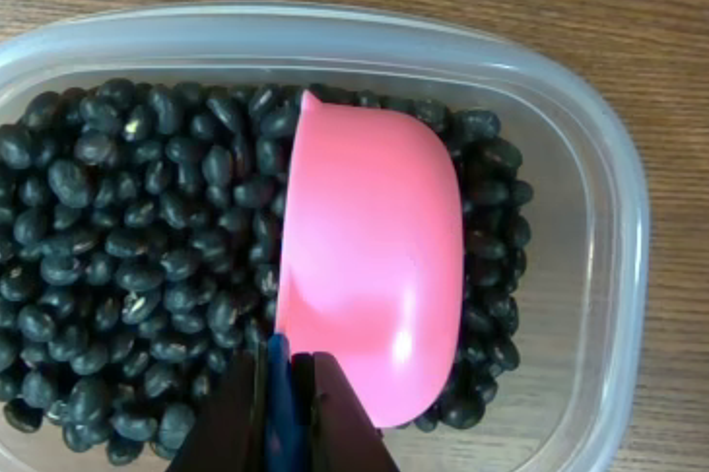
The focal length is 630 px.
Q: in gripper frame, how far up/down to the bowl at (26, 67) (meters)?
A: Shift 0.033 m up.
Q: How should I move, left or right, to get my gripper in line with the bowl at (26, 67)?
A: Left.
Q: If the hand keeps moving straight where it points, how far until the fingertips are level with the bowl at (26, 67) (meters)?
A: 0.052 m along the approach axis.
